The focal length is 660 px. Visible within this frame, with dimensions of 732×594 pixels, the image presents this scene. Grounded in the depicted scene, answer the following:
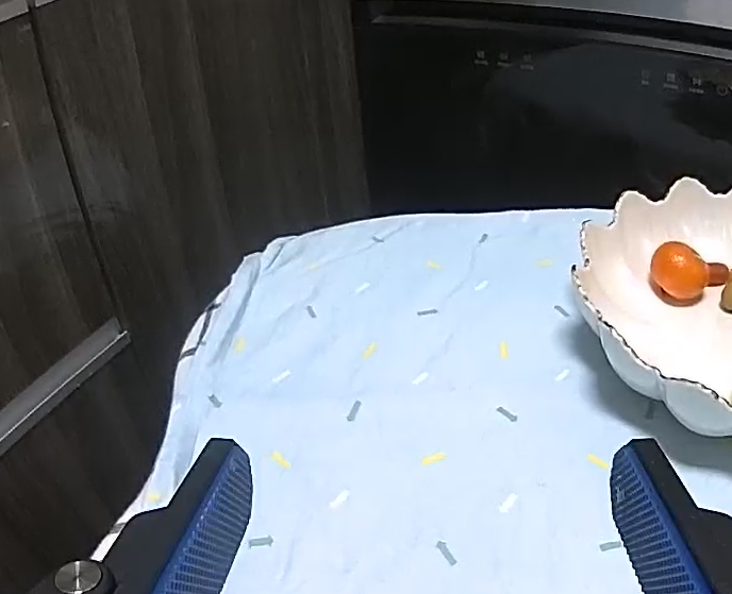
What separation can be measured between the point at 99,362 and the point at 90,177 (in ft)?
0.597

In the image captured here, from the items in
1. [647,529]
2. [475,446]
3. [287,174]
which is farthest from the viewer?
[287,174]

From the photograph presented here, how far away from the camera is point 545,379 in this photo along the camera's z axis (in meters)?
0.423

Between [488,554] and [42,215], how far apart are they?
0.446 meters

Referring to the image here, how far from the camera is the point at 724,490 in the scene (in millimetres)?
327

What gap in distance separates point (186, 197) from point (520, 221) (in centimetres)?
34.3

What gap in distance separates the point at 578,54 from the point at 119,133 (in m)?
0.470

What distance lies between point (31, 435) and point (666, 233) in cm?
59.1

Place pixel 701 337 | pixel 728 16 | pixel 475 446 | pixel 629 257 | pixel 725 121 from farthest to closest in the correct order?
pixel 725 121 → pixel 728 16 → pixel 629 257 → pixel 701 337 → pixel 475 446

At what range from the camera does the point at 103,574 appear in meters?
0.079

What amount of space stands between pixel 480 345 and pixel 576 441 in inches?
4.22

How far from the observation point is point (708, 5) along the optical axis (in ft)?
1.714

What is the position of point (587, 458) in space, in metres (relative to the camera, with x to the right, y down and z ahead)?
(0.131, 0.098, 0.366)

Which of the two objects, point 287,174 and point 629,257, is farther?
point 287,174

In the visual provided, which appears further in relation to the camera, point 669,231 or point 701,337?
point 669,231

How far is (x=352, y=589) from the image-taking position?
314 mm

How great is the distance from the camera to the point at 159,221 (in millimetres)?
643

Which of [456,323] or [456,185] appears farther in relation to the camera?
[456,185]

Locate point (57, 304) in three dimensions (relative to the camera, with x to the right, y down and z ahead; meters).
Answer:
(-0.284, 0.008, 0.554)

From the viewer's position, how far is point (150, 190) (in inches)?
24.50

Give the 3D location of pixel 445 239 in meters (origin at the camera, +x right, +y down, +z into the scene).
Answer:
(0.070, -0.051, 0.576)

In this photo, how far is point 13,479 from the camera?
0.538m

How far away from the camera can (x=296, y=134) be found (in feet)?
2.625
